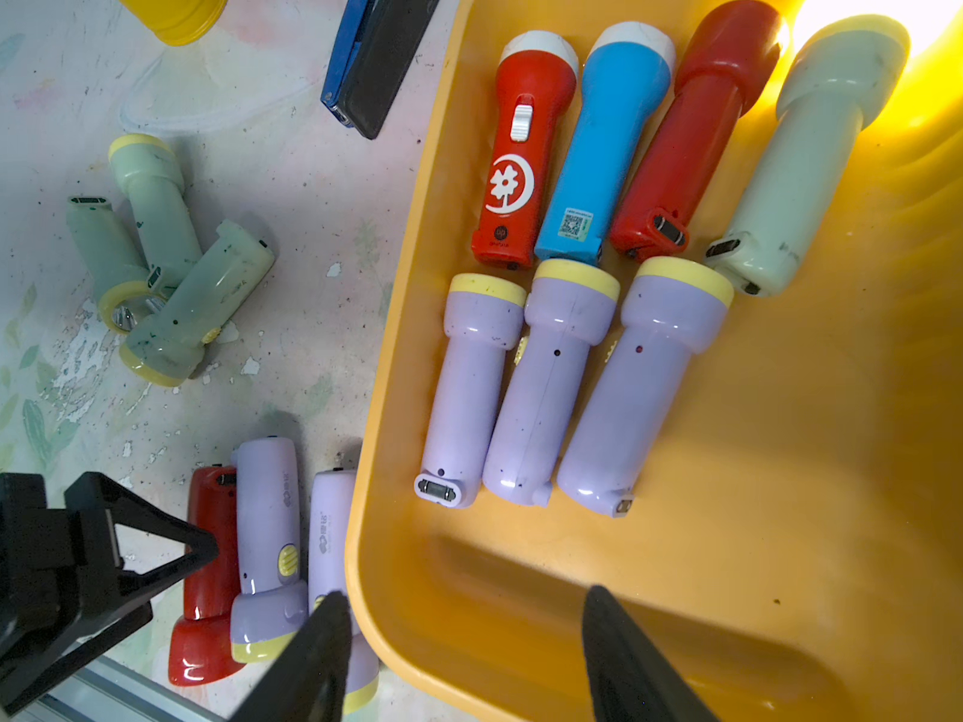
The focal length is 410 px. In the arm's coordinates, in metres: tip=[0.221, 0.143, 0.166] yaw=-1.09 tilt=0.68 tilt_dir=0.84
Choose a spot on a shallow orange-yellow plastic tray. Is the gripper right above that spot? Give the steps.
Shallow orange-yellow plastic tray: pixel (814, 558)
Going straight down, the gripper lands at: (529, 510)
Error right in the image ≈ 0.142 m
Error up in the image ≈ -0.014 m
Image right, in the arm's axes = (cos(yaw), sin(yaw)) = (cos(-1.09), sin(-1.09)) = (0.462, -0.887)
Image up, in the arm's axes = (-sin(yaw), cos(yaw)) = (0.887, 0.462)
Move = error right × image right + error up × image up = 0.142 × (0.462, -0.887) + (-0.014) × (0.887, 0.462) = (0.053, -0.132) m
Goal = tip + move = (0.221, 0.143) + (0.053, -0.132) = (0.274, 0.011) m
Length of the move = √(0.053² + (-0.132)²) = 0.142 m
Lined up (within 0.02 m)? 0.142 ≥ 0.02, so no
